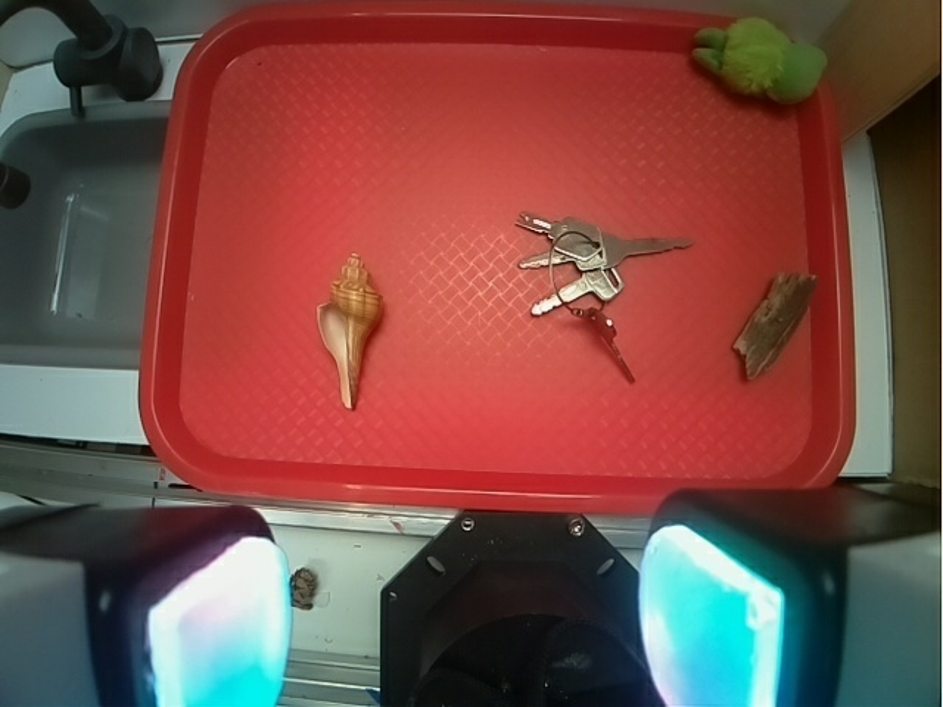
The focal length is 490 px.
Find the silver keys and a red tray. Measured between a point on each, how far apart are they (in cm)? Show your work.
Silver keys: at (585, 265), depth ≈ 28.6 cm
Red tray: at (441, 89), depth ≈ 30.1 cm
Offset in the image plane ≈ 14.4 cm
Depth offset = 30.1 - 28.6 = 1.5 cm
Distance = sqrt(offset in the image plane^2 + depth offset^2) = sqrt(14.4^2 + 1.5^2) = 14.5 cm
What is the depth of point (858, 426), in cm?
28.0
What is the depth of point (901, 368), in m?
0.28
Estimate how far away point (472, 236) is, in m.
0.29
